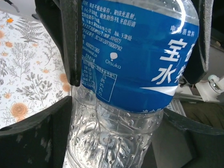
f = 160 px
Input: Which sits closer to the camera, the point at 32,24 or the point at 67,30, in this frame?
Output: The point at 67,30.
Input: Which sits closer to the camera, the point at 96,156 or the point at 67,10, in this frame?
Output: The point at 67,10.
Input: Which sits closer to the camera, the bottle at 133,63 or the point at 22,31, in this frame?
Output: The bottle at 133,63.
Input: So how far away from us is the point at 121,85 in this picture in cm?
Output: 7.1 centimetres.
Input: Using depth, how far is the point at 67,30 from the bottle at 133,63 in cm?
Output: 3.1 centimetres.
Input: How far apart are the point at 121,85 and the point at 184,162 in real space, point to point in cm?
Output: 4.4 centimetres.
